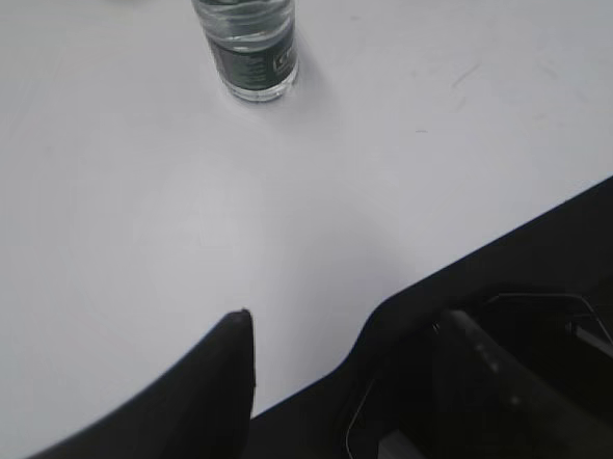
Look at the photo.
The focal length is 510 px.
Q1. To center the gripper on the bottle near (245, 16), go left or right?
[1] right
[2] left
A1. [2]

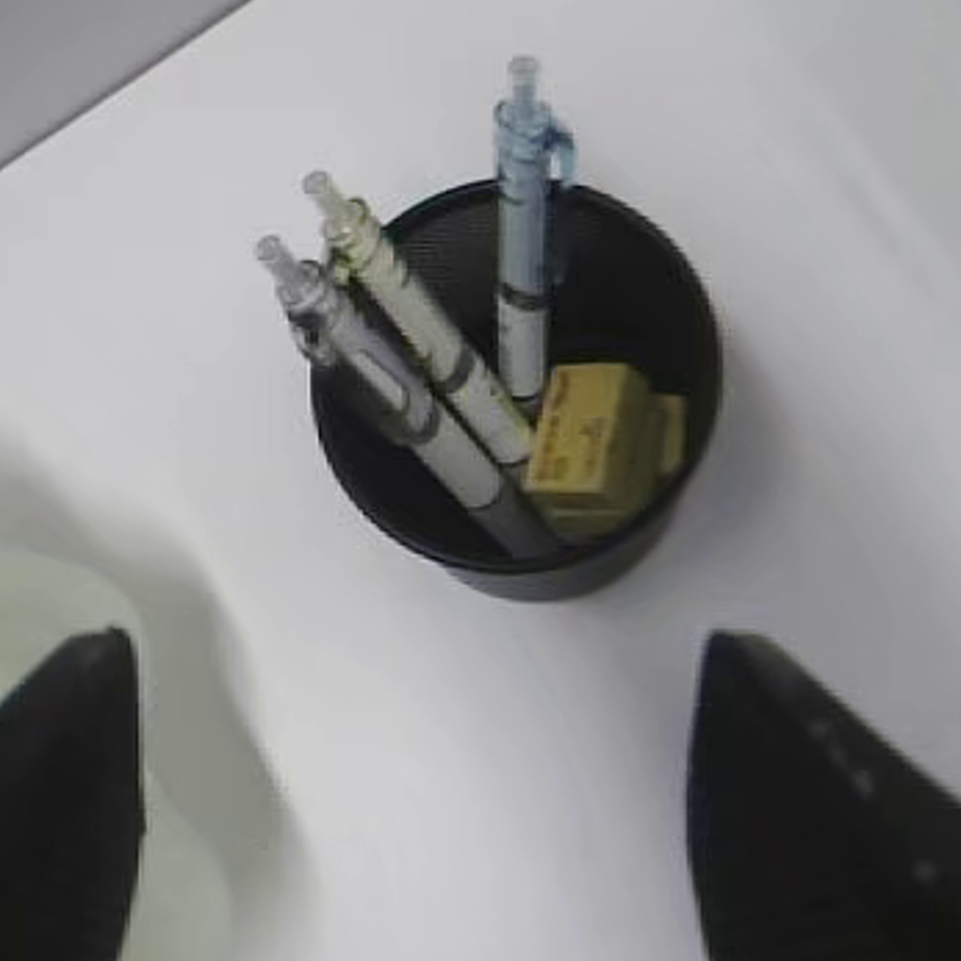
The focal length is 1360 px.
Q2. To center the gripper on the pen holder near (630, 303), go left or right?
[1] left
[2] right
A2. [2]

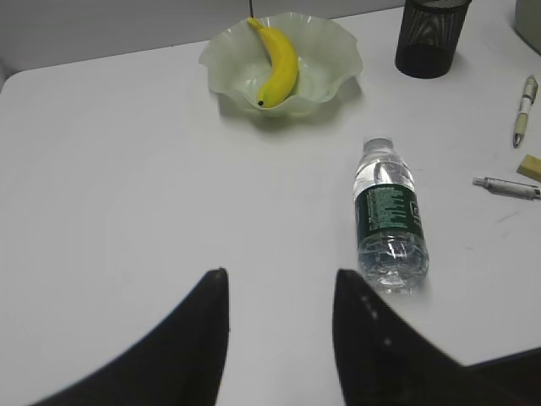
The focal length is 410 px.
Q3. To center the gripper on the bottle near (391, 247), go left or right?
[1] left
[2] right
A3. [2]

